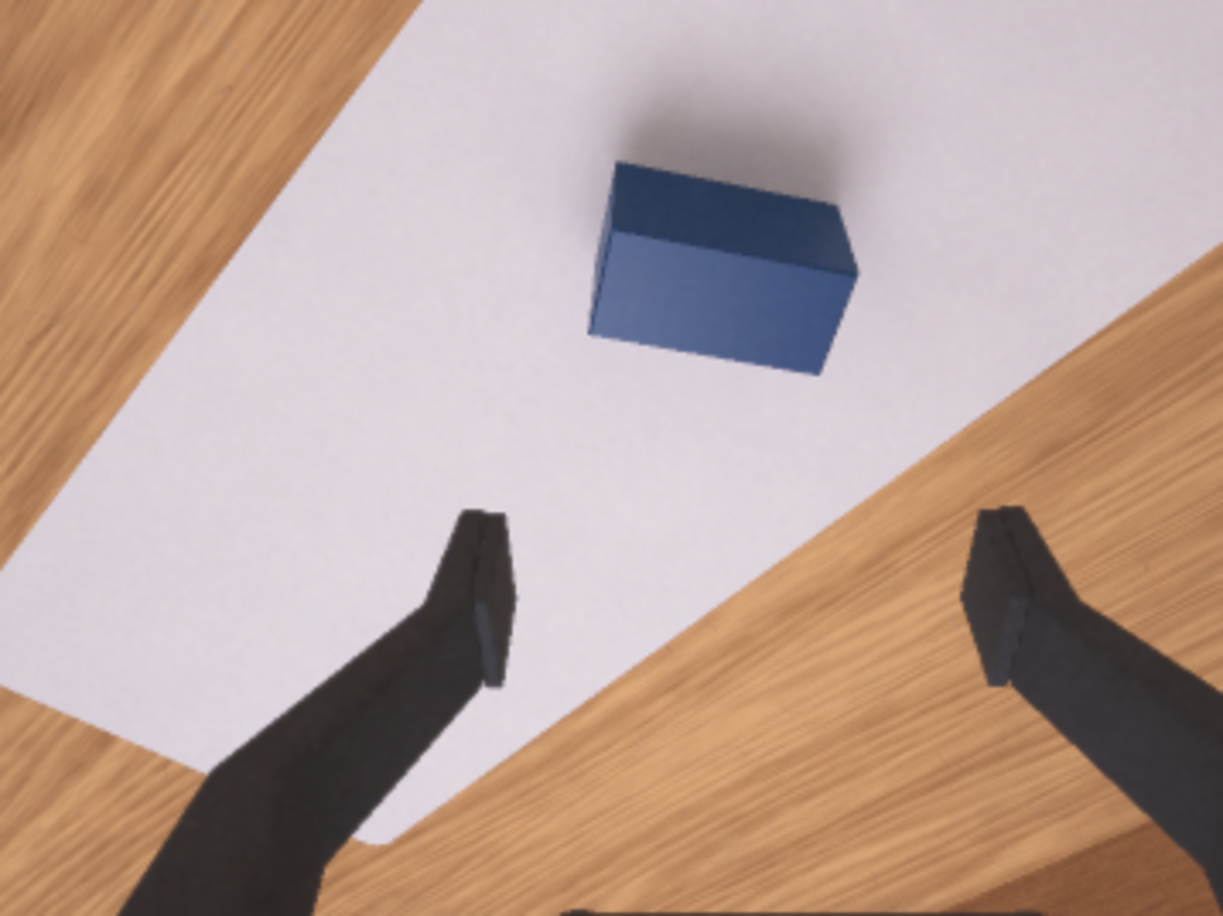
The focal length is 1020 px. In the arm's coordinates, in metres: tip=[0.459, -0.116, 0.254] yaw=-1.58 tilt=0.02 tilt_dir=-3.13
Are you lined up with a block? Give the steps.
Block: pixel (722, 271)
Going straight down, the gripper lands at: (699, 103)
Gap right in the picture ≈ 0.005 m
Gap up in the picture ≈ -0.029 m
Picture right, in the arm's axes = (cos(yaw), sin(yaw)) = (cos(-1.58), sin(-1.58)) = (-0.009, -1.000)
Picture up, in the arm's axes = (-sin(yaw), cos(yaw)) = (1.000, -0.009)
Move = gap right * picture right + gap up * picture up = 0.005 * (-0.009, -1.000) + (-0.029) * (1.000, -0.009) = (-0.029, -0.005) m
Goal = tip + move = (0.459, -0.116) + (-0.029, -0.005) = (0.430, -0.121) m
Length of the move = sqrt((-0.029)^2 + (-0.005)^2) = 0.029 m
Lined up (within 0.02 m)? 0.029 >= 0.02, so no
